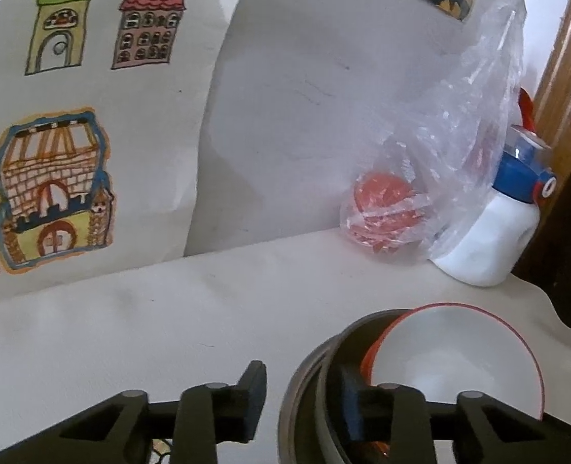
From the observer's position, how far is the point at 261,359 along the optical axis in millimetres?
223

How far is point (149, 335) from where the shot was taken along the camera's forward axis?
218 millimetres

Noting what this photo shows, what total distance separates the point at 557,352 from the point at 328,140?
0.292m

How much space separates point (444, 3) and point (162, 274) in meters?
0.342

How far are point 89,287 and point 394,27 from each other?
1.021 feet

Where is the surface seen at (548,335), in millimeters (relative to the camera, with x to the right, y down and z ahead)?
(262, 96, 301)

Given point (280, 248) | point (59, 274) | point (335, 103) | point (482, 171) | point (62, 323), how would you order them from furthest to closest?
point (280, 248) → point (335, 103) → point (482, 171) → point (59, 274) → point (62, 323)

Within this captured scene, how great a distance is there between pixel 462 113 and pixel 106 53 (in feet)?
0.802

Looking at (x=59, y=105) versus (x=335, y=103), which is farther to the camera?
(x=335, y=103)

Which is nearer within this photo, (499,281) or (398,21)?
(398,21)

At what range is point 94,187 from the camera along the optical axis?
0.715 ft

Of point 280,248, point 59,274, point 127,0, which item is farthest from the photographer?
point 280,248

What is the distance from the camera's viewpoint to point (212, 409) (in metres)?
0.084

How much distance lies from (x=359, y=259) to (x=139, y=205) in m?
0.195

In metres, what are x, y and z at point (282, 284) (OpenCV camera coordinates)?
(-0.003, 0.040, 0.288)

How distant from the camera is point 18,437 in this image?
138 millimetres

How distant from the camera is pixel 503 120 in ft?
0.816

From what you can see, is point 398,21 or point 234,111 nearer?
point 234,111

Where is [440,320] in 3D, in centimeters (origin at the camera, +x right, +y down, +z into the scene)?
(7.4, 4.1, 16.7)

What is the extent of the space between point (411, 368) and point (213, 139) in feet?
0.631

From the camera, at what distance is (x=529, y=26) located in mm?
328

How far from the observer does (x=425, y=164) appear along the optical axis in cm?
29.0

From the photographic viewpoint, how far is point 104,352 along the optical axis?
199 mm
